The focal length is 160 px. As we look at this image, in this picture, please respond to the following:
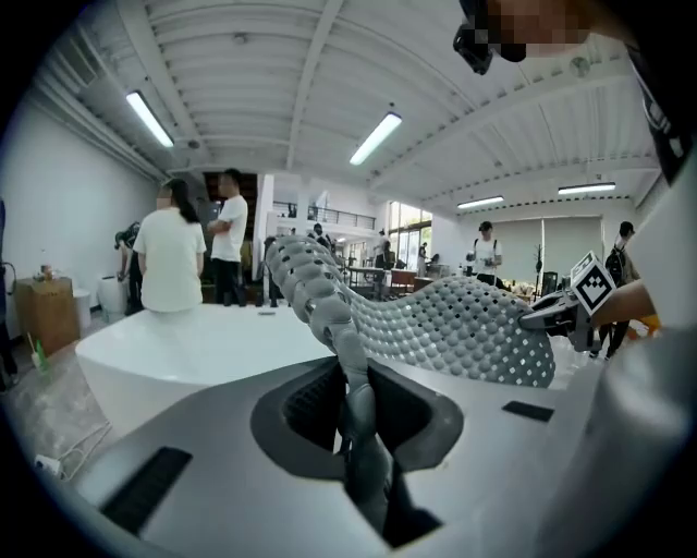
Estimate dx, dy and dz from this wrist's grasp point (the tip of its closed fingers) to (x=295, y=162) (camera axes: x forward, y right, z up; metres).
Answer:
(2.675, -1.127, 2.329)

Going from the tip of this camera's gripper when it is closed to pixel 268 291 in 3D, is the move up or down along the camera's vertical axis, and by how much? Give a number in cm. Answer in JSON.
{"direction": "down", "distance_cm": 19.0}

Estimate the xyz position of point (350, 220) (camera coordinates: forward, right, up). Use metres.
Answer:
(5.516, -0.069, 1.970)

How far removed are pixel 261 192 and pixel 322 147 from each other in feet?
5.072

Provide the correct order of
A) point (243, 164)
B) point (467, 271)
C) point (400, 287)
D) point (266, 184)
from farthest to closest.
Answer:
point (400, 287)
point (266, 184)
point (243, 164)
point (467, 271)

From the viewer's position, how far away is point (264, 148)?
7.503 ft

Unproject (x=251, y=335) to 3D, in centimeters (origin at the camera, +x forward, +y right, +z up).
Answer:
(60.0, -42.0, -24.0)

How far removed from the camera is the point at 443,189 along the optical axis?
135.56 inches

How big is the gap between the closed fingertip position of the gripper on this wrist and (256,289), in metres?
3.324

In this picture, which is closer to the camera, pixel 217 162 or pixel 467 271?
pixel 467 271

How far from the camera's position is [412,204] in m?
4.134

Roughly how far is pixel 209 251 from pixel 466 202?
229.94 inches

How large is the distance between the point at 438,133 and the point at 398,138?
61.3 centimetres

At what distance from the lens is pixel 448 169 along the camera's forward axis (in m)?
2.603

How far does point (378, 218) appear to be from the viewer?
5820mm

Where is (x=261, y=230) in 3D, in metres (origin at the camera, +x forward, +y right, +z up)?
(3.387, -2.046, 1.068)

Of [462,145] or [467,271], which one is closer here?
[467,271]

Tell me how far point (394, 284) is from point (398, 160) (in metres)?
2.826

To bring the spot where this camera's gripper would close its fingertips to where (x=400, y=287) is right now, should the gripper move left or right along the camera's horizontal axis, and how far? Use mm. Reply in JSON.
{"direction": "right", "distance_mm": 1221}

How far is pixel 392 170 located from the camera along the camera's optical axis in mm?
2738

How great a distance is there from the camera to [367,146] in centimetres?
191.2

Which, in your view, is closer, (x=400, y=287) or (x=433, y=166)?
(x=433, y=166)

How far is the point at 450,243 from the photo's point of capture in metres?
5.000

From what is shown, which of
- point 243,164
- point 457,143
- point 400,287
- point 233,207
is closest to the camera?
point 233,207

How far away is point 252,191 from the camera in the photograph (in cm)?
316.2

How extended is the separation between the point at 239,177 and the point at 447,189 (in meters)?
4.200

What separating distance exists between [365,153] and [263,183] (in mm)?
2261
